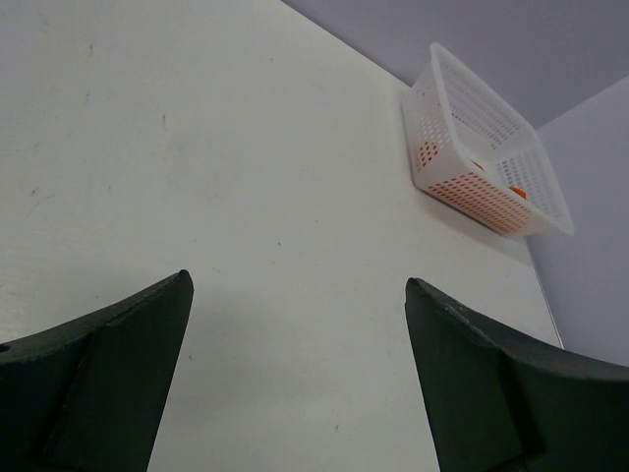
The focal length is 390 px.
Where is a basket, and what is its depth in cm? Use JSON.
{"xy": [486, 132], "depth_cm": 80.9}
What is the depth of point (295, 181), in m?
0.435
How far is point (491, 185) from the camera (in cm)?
55.6
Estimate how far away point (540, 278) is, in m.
0.787
